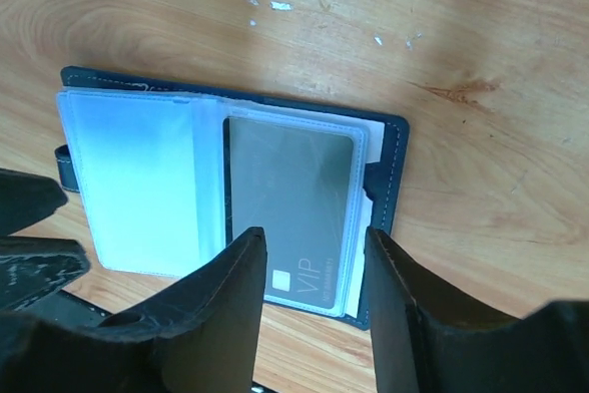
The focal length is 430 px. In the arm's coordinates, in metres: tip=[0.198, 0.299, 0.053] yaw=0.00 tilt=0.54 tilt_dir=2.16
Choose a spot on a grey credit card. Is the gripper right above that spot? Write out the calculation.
Grey credit card: at (287, 162)
Going straight down, the gripper lands at: (325, 199)
Offset right in the picture: about -0.015 m
Offset up in the picture: about 0.015 m
Picture right, in the arm's axes = (cos(yaw), sin(yaw)) = (cos(0.00), sin(0.00)) = (1.000, 0.000)
Picture up, in the arm's axes = (-sin(yaw), cos(yaw)) = (0.000, 1.000)
Move = offset right * picture right + offset up * picture up = -0.015 * (1.000, 0.000) + 0.015 * (0.000, 1.000) = (-0.015, 0.015) m
New position = tip + move = (0.198, 0.299) + (-0.015, 0.015) = (0.183, 0.314) m
Length of the move = sqrt((-0.015)^2 + 0.015^2) = 0.021 m
Lined up (within 0.02 m)? 0.021 >= 0.02, so no
